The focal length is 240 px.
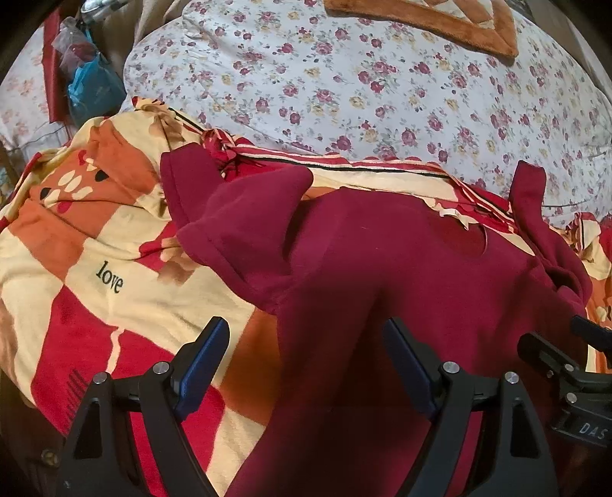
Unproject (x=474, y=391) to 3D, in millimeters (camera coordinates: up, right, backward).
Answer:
(-45, 56, -53)

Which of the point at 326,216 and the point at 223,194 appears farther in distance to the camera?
the point at 326,216

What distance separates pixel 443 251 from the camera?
0.23m

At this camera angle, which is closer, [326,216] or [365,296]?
[365,296]

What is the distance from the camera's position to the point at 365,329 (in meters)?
0.15

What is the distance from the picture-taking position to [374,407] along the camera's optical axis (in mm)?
121

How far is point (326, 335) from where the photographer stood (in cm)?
14.9

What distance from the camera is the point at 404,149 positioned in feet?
1.09

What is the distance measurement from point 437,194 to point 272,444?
1.242ft

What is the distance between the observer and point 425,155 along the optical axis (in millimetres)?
325

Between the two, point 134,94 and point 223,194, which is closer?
point 223,194

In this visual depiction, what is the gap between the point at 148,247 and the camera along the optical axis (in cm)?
23.0

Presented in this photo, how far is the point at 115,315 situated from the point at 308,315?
0.638ft

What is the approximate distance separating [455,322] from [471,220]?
0.21 m

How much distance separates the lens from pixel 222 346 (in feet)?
0.33

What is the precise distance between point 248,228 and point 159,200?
8.20 inches

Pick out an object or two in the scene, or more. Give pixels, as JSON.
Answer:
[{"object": "brown mat", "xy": [439, 23]}]

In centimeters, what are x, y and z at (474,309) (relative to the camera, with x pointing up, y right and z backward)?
(-5.0, 15.7, -17.5)
